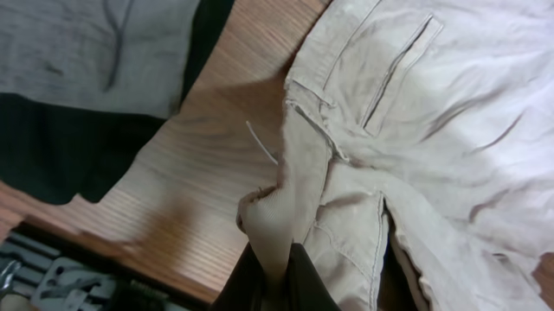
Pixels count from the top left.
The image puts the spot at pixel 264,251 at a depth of 81 millimetres.
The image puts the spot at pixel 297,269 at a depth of 72 millimetres.
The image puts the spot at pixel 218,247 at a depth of 341 millimetres.
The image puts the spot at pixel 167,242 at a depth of 330 millimetres.
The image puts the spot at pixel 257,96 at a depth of 296 millimetres.
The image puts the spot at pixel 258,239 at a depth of 84 millimetres.
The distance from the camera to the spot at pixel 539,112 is 324 millimetres.
